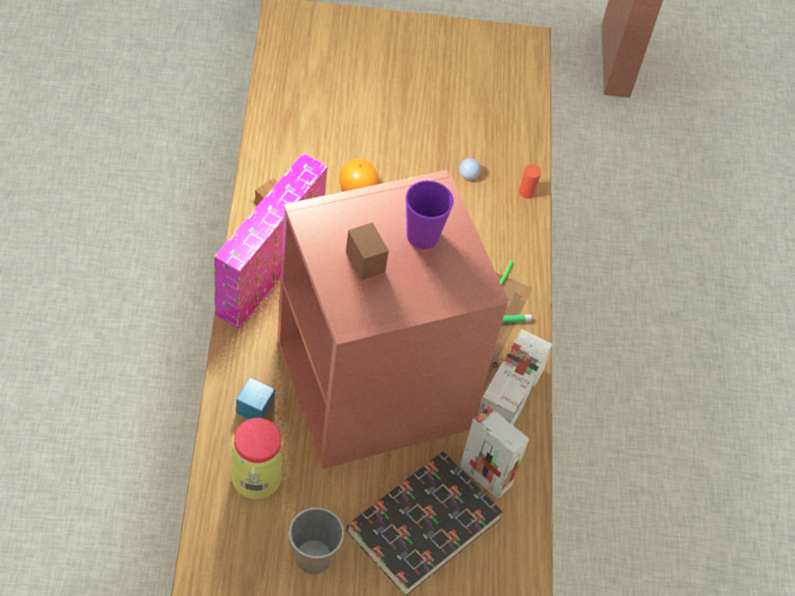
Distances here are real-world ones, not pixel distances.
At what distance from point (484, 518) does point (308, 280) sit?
19.71 inches

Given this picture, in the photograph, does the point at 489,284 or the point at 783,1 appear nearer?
the point at 489,284

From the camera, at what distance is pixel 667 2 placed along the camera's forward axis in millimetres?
4209

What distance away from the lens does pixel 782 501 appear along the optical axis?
10.929 ft

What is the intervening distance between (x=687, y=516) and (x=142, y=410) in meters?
1.26

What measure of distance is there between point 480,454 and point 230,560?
452mm

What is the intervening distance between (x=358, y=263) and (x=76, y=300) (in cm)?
140.3

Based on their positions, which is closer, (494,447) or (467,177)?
(494,447)

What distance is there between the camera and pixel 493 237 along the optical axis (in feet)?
9.27

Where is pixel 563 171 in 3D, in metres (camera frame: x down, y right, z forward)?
(-0.331, 0.435, 3.816)

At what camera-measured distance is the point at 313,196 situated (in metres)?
2.66

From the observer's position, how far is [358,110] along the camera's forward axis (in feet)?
9.76

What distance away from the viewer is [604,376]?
3.47 metres

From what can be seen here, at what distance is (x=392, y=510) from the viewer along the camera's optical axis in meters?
2.45

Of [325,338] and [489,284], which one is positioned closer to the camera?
[489,284]

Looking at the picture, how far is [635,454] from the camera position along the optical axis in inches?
132.36

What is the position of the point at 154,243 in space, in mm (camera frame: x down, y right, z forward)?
(-133, -594, 3563)
